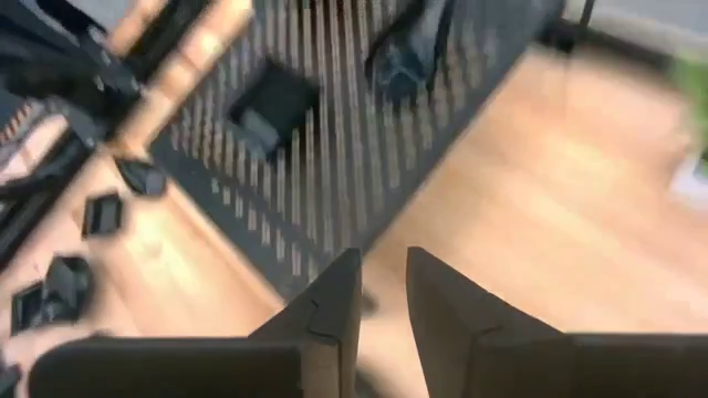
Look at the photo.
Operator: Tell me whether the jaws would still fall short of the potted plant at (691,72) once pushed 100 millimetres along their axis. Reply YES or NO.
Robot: YES
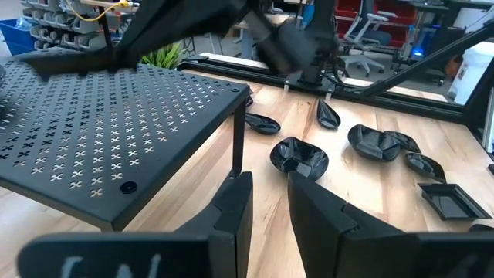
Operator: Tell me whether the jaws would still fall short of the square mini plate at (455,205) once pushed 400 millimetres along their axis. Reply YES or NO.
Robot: NO
